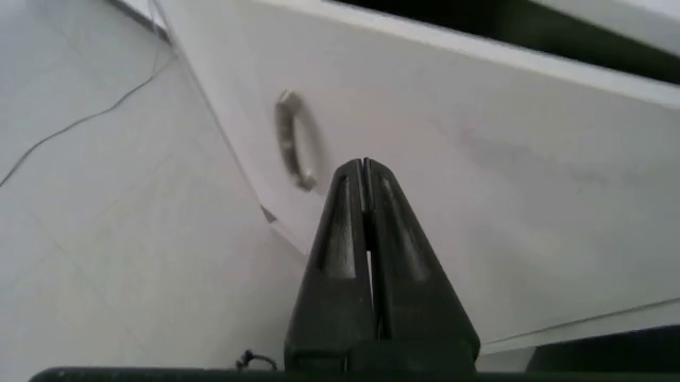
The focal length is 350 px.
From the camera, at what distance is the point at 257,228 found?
35.09 inches

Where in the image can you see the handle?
[289, 140]

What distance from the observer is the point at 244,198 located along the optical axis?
0.922 metres
